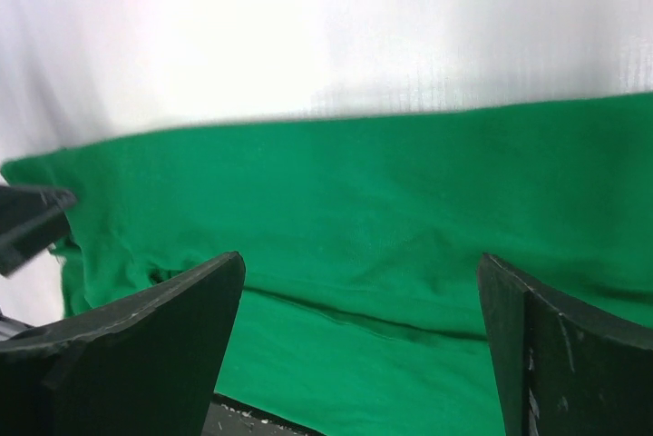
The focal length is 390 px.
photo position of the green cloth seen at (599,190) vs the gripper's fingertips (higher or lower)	higher
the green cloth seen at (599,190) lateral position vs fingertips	right: 0.107 m
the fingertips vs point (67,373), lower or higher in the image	higher
